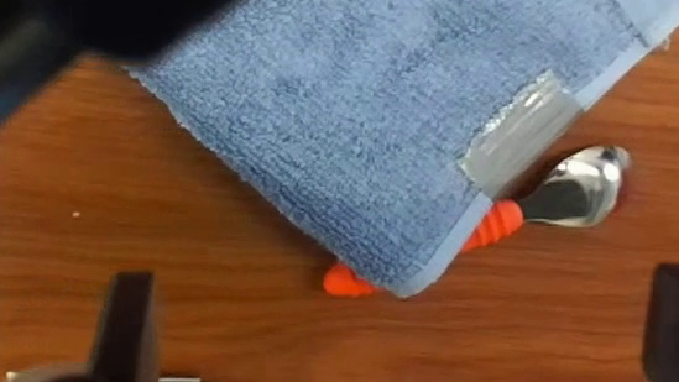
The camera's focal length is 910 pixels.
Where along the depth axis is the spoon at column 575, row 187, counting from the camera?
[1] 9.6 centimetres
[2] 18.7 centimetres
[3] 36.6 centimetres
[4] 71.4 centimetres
[3]

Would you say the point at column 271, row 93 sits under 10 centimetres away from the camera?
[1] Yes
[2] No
[2]

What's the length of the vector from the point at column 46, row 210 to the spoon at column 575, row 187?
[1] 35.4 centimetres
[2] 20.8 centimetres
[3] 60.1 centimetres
[2]

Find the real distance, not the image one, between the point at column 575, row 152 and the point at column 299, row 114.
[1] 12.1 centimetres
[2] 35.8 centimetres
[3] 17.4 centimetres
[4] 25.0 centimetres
[1]

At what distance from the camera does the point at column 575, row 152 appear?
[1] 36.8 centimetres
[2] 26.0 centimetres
[1]

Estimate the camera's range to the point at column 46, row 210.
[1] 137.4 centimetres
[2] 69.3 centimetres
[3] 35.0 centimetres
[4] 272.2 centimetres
[3]

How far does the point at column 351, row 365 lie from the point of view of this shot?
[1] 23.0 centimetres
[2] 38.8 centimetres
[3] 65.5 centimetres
[2]

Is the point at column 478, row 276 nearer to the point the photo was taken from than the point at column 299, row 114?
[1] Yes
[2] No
[2]

